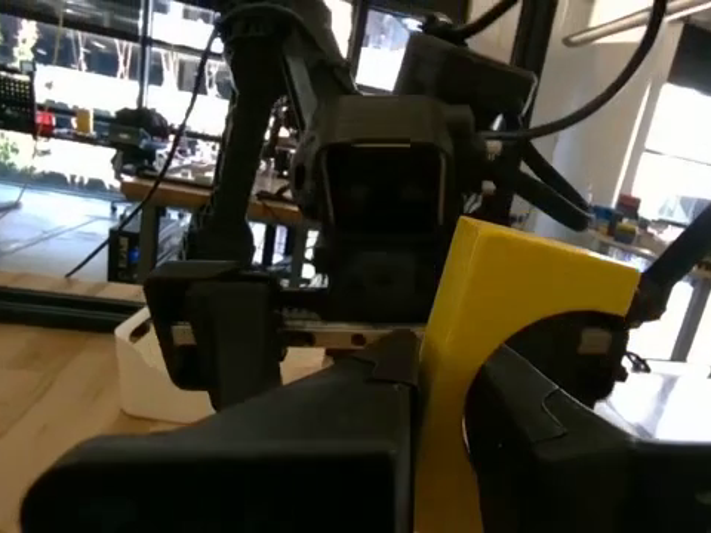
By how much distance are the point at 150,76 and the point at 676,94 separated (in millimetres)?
4752

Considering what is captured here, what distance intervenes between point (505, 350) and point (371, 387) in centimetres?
3.0

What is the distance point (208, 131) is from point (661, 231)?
355.4 cm

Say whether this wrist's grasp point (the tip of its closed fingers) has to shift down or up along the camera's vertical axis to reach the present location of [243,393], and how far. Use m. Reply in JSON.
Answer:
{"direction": "down", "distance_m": 0.025}

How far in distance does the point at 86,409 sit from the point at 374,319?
0.40 metres

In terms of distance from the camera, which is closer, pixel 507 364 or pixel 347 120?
pixel 507 364

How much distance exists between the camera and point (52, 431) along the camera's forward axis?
43.2cm

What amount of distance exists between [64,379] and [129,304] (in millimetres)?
184

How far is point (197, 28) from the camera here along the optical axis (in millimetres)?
3734

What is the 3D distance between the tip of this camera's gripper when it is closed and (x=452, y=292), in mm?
26

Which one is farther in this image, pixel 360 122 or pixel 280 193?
pixel 280 193

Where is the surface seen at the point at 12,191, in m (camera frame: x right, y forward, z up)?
(-2.568, 3.780, 0.561)

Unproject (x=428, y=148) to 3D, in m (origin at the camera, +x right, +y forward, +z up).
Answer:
(0.026, 0.165, 0.041)

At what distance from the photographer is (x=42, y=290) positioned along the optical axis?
0.69 m

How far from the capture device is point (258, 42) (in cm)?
44.8

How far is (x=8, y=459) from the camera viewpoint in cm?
39.2

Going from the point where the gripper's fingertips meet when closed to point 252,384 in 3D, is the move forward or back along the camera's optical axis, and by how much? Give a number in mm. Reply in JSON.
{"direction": "forward", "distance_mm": 63}

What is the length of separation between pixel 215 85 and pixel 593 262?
3874mm

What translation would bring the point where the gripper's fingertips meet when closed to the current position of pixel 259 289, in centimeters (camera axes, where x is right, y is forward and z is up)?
(-5.3, 6.8, 1.2)

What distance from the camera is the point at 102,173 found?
3766mm

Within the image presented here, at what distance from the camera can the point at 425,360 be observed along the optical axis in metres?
0.09

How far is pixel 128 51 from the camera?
3721 mm

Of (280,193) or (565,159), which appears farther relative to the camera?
(565,159)

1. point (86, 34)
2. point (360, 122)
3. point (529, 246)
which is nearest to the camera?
point (529, 246)

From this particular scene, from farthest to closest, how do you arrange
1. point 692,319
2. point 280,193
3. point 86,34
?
1. point 86,34
2. point 692,319
3. point 280,193

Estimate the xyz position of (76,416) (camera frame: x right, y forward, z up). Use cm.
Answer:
(-25.6, 45.6, -13.9)

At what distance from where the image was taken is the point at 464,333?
0.08 m
